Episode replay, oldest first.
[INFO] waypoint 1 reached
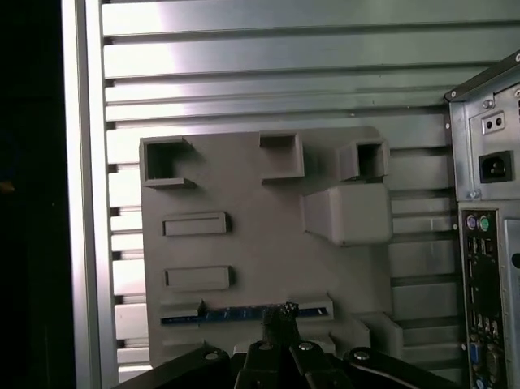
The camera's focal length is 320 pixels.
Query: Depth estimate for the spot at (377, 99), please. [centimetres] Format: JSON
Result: {"value_cm": 30}
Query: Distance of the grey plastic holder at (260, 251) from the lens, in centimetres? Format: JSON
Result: {"value_cm": 29}
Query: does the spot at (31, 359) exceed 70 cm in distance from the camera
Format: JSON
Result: {"value": true}
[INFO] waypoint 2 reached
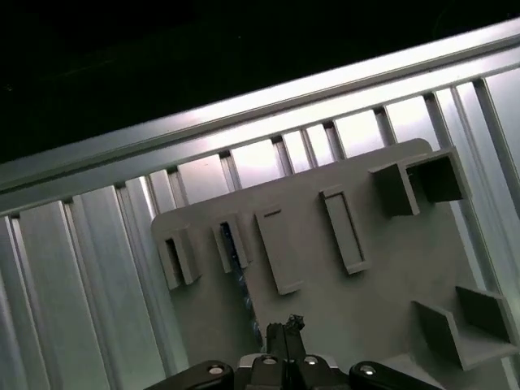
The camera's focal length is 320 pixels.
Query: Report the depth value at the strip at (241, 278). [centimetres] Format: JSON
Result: {"value_cm": 21}
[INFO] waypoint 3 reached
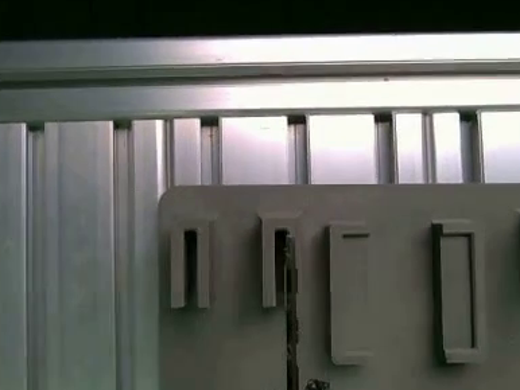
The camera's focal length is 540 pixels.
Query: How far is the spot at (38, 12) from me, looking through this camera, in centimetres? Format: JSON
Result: {"value_cm": 101}
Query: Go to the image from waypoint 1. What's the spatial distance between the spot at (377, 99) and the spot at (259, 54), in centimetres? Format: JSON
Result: {"value_cm": 12}
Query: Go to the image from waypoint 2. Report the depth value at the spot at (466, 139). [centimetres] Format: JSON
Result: {"value_cm": 24}
